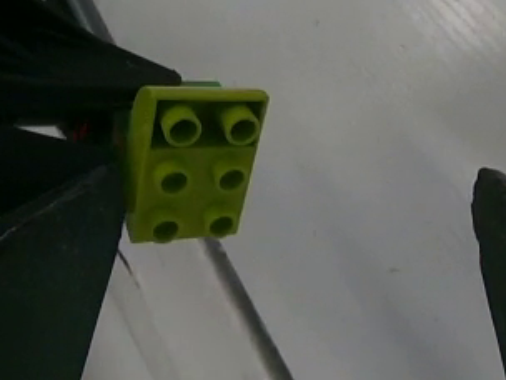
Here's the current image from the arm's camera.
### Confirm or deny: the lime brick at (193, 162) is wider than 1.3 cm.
Yes.

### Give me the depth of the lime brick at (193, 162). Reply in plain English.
The lime brick at (193, 162) sits about 17.3 cm away.

